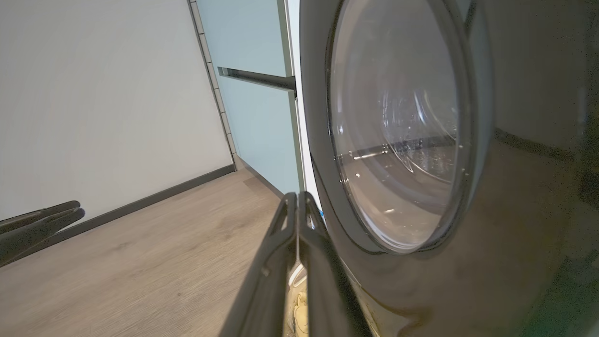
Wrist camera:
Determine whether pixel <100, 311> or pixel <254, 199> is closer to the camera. pixel <100, 311>
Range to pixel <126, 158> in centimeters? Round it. about 94 cm
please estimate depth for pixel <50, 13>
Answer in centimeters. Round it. about 68 cm
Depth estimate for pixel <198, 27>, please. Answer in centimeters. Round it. about 89 cm
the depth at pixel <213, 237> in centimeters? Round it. about 87 cm
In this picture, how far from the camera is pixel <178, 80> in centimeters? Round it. about 94 cm
